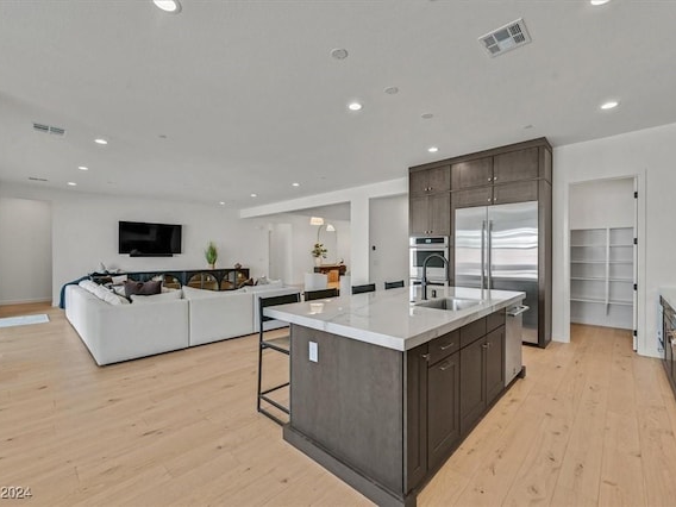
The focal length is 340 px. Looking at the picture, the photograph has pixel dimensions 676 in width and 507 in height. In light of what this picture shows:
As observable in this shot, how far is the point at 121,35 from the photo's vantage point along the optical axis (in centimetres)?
223

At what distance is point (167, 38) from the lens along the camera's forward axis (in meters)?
2.27

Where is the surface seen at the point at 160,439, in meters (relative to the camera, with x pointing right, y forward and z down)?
(-1.23, 2.37, 1.29)

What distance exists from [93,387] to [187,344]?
48.8 inches

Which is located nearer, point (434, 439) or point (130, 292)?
point (434, 439)

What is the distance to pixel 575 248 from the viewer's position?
18.6 feet

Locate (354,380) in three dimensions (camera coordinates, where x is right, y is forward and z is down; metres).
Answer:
(0.09, 1.87, 0.70)

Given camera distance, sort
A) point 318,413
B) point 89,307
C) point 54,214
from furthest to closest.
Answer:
1. point 54,214
2. point 89,307
3. point 318,413

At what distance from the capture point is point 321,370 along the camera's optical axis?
2.06m

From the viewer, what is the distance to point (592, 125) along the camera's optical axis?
3.77 metres

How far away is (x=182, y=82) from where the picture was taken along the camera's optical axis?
2.86 m

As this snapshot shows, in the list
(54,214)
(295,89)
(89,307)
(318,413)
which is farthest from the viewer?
(54,214)

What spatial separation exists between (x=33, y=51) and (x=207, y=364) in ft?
10.2

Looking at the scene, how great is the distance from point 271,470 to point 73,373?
9.62 feet

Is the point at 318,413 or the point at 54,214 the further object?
the point at 54,214

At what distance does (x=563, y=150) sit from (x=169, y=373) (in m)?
5.58

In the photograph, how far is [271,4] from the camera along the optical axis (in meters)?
1.94

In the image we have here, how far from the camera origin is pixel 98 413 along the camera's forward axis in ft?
9.04

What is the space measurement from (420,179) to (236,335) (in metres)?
3.80

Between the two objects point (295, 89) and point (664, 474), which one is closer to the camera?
point (664, 474)

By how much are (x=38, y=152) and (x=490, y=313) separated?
6.29 m

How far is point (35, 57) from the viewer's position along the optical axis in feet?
8.20

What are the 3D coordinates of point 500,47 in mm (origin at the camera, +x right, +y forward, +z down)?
(1129, 2325, -1431)
